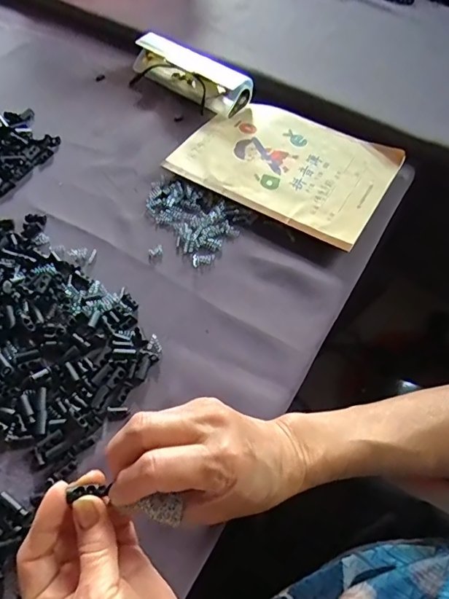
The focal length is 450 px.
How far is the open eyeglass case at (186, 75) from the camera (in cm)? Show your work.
Endpoints: (135, 43), (252, 97)
Real size ≈ 14.6 cm
Size in pixels = √((252 - 135)² + (97 - 43)²) = 129 px
Distance from the camera = focal length · real size / size in pixels = 450 · 14.6 / 129 = 50.9 cm
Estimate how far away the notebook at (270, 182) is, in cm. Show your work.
Endpoints: (200, 126), (378, 205)
Real size ≈ 19.8 cm
Size in pixels = √((378 - 200)² + (205 - 126)²) = 195 px
Distance from the camera = focal length · real size / size in pixels = 450 · 19.8 / 195 = 45.7 cm
